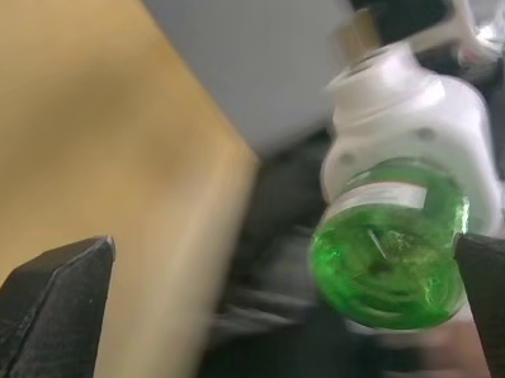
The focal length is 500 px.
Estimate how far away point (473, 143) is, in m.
0.14
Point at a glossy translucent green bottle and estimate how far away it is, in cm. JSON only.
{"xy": [385, 268], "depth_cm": 13.5}
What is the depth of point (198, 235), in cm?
42.7
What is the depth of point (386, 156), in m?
0.15
